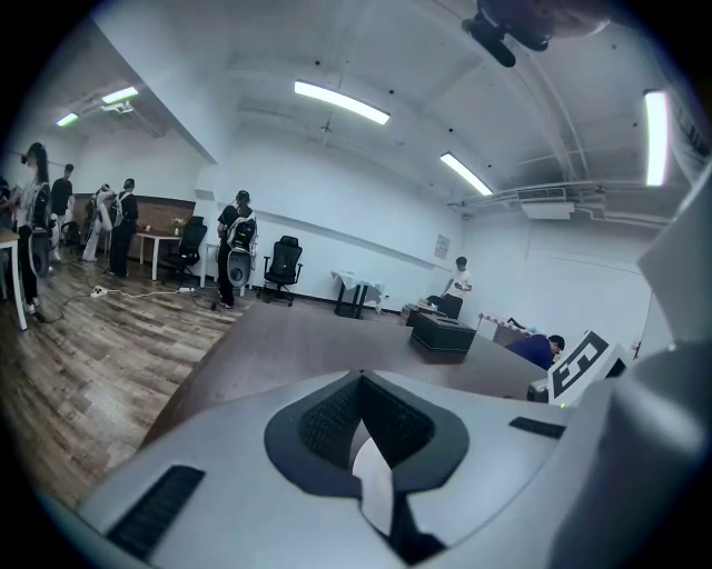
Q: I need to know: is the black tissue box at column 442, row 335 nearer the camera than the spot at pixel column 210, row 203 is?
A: yes
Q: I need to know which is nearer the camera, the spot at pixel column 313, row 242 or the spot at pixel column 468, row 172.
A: the spot at pixel column 468, row 172
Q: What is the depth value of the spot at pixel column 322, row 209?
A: 3.16 metres
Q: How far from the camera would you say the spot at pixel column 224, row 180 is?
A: 2.42 metres
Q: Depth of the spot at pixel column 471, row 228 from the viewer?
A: 4.09 metres
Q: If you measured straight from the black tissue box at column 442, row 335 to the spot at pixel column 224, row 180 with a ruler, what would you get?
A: 4.08 metres
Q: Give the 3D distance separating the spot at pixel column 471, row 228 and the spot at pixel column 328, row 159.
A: 4.05 metres
